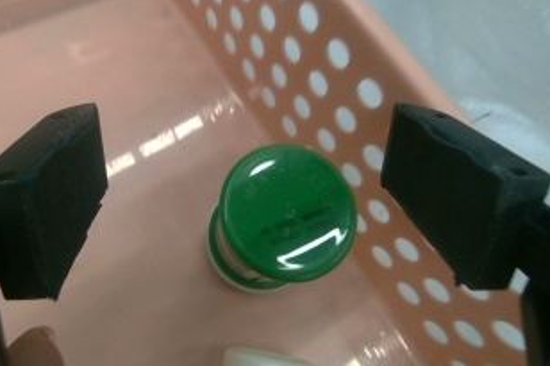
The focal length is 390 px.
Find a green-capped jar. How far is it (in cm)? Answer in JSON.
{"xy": [284, 218], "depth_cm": 10.8}
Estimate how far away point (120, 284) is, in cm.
14.7
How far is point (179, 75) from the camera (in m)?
0.18
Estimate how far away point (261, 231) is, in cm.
10.6
